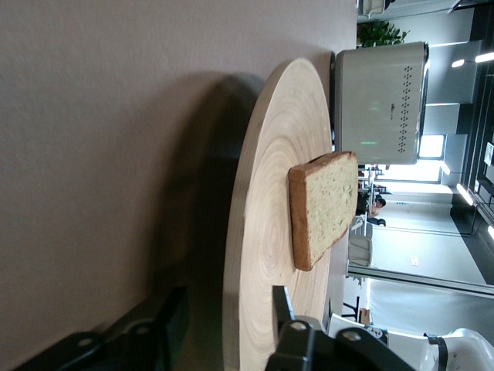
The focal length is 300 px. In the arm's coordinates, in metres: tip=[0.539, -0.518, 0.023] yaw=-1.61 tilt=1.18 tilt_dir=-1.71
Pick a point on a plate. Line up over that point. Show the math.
Plate: pixel (262, 232)
Where the gripper would land: (230, 302)
Offset right in the image ≈ 0.075 m
Offset up in the image ≈ 0.015 m
Image right, in the arm's axes = (cos(yaw), sin(yaw)) = (cos(-1.61), sin(-1.61)) = (-0.039, -0.999)
Image up, in the arm's axes = (-sin(yaw), cos(yaw)) = (0.999, -0.039)
Move = offset right · image right + offset up · image up = 0.075 · (-0.039, -0.999) + 0.015 · (0.999, -0.039) = (0.012, -0.076) m
Goal = tip + move = (0.539, -0.518) + (0.012, -0.076) = (0.551, -0.594) m
Length of the move = √(0.012² + (-0.076)²) = 0.077 m
Lined up already (within 0.02 m)? 0.077 ≥ 0.02, so no
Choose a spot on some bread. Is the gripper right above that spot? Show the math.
Bread: pixel (323, 205)
Where the gripper would land: (230, 302)
Offset right in the image ≈ 0.176 m
Offset up in the image ≈ 0.016 m
Image right, in the arm's axes = (cos(yaw), sin(yaw)) = (cos(-1.61), sin(-1.61)) = (-0.039, -0.999)
Image up, in the arm's axes = (-sin(yaw), cos(yaw)) = (0.999, -0.039)
Move = offset right · image right + offset up · image up = 0.176 · (-0.039, -0.999) + 0.016 · (0.999, -0.039) = (0.009, -0.176) m
Goal = tip + move = (0.539, -0.518) + (0.009, -0.176) = (0.548, -0.694) m
Length of the move = √(0.009² + (-0.176)²) = 0.176 m
Lined up (within 0.02 m)? 0.176 ≥ 0.02, so no
